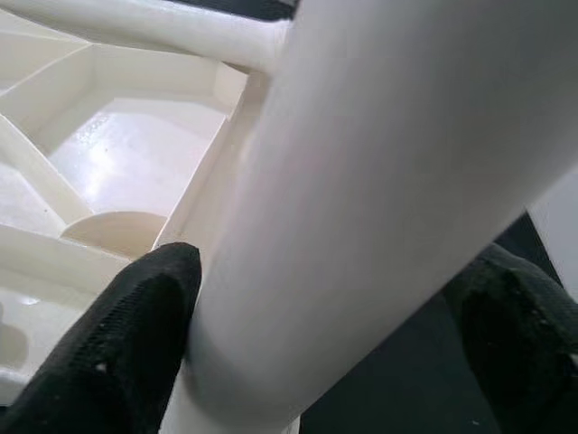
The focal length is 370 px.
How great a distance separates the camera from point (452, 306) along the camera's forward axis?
8.6cm

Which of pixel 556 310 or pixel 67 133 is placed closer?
pixel 556 310

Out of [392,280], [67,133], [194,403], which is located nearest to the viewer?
[392,280]

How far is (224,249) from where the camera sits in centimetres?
6.8

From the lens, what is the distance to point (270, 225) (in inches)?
2.21

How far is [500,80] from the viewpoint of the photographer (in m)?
0.045

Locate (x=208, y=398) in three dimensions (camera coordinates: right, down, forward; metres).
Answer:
(-0.017, 0.040, 0.078)

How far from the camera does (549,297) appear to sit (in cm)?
6.6

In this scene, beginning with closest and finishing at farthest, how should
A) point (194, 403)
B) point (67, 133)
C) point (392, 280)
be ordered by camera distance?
point (392, 280) → point (194, 403) → point (67, 133)

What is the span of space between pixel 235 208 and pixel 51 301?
0.106 m

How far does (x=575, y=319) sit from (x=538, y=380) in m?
0.012

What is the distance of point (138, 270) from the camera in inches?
2.85

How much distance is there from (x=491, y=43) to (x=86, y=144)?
203mm

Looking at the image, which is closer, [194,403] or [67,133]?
[194,403]

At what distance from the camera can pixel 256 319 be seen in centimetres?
6.3

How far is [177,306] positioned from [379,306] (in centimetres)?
4.1

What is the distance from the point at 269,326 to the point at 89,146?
17.7 cm

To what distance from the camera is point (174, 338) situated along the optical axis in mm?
75

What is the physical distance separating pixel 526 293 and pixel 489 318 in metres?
0.010

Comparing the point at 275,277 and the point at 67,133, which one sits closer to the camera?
the point at 275,277

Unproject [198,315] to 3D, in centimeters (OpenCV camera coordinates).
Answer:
(-1.9, 2.2, 7.6)

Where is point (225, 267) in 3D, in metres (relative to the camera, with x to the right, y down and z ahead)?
(-0.012, 0.010, 0.066)

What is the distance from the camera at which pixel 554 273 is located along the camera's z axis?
254mm
